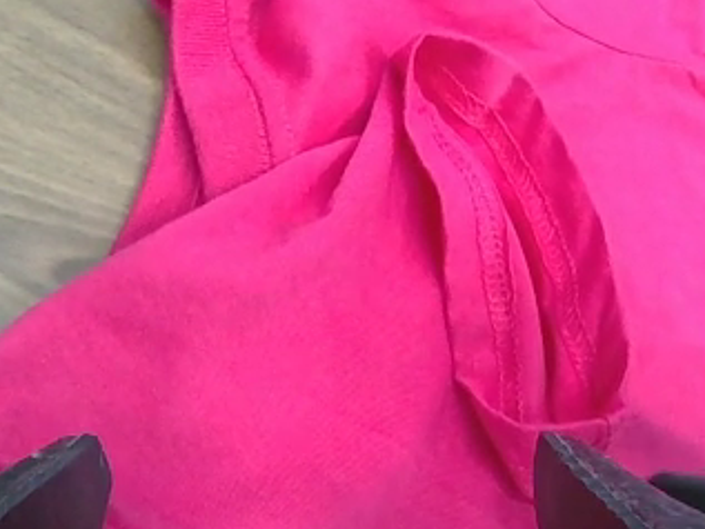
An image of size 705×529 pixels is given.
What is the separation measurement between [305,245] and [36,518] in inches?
4.80

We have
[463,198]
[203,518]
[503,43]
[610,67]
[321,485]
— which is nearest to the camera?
[203,518]

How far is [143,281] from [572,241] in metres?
0.13

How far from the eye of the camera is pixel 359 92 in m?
0.25

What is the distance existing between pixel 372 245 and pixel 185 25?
0.08 meters

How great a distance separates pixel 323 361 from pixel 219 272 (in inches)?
1.52

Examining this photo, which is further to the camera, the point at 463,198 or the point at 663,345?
the point at 663,345

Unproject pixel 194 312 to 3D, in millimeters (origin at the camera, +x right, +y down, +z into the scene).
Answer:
(-37, 12, 205)

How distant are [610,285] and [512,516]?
0.07m

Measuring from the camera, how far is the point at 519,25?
0.31 metres

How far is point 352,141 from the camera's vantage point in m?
0.24

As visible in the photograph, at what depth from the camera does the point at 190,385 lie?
0.20 meters

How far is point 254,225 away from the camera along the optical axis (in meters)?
0.22

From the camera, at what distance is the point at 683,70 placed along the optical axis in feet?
1.15

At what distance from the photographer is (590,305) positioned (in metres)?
0.26

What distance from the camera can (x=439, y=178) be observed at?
0.25m

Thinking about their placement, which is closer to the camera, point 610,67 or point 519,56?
point 519,56

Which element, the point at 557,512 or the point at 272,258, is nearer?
the point at 557,512

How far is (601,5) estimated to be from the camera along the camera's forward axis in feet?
1.10

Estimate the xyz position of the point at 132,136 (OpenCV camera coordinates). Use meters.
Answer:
(-0.057, -0.033, 0.230)

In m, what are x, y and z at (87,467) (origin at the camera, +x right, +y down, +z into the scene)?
(-0.042, 0.033, 0.136)

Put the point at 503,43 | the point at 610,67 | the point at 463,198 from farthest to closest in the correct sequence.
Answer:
1. the point at 610,67
2. the point at 503,43
3. the point at 463,198

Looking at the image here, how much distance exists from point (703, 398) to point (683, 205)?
74 mm
